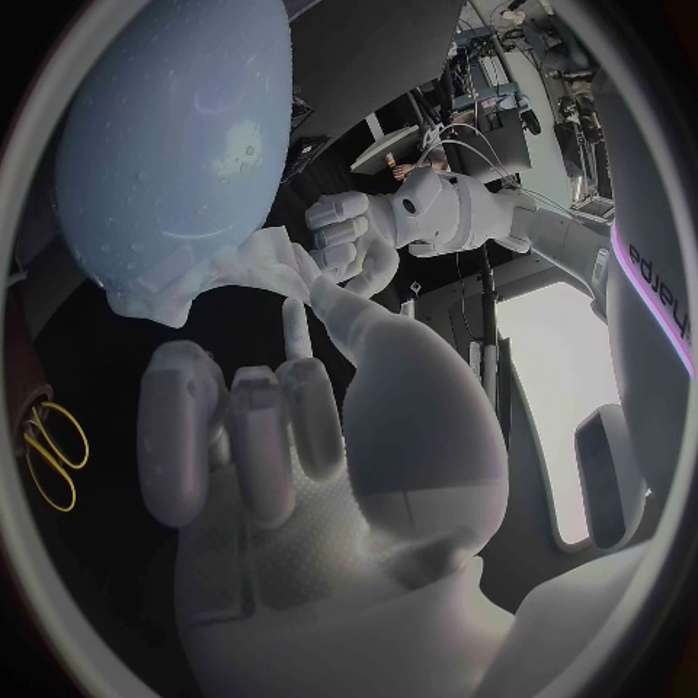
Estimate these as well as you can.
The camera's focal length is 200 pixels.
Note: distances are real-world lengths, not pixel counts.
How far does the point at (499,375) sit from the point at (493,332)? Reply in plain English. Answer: About 0.110 meters.
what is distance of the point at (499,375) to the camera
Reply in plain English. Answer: Maybe 0.452 meters.
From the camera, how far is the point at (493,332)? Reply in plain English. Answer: About 0.492 meters from the camera.
